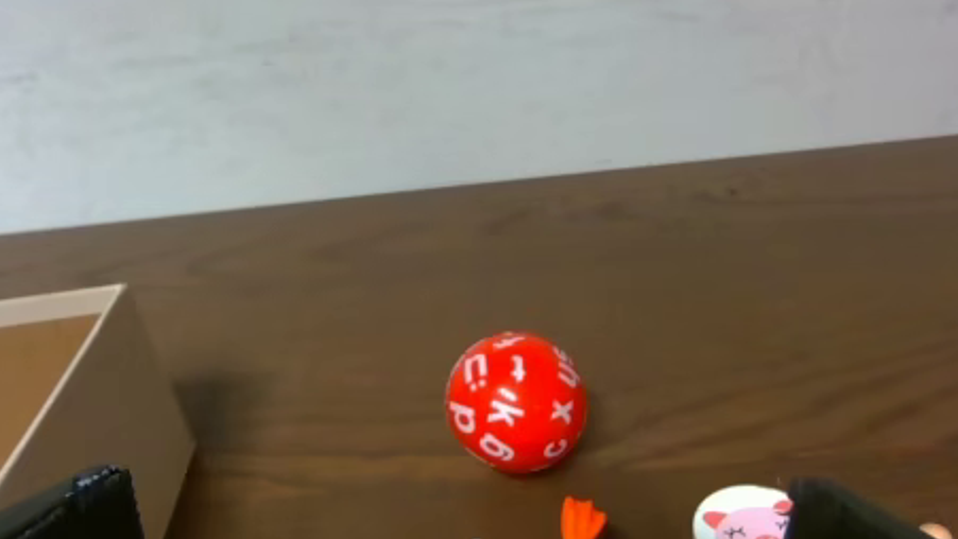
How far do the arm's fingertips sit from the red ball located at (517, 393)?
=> 19.1 cm
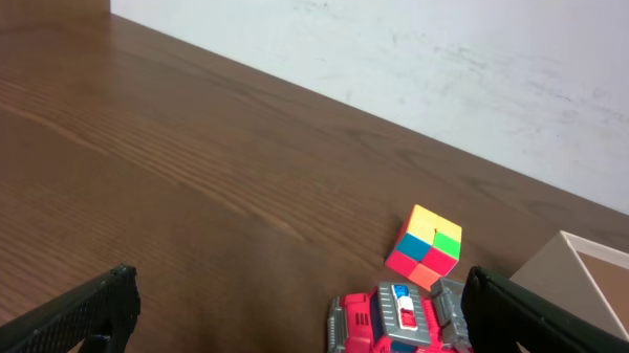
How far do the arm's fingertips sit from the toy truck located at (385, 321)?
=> 13.8 cm
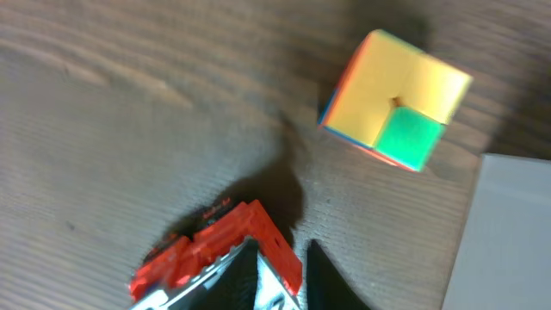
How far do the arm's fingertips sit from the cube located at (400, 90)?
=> 9.0 cm
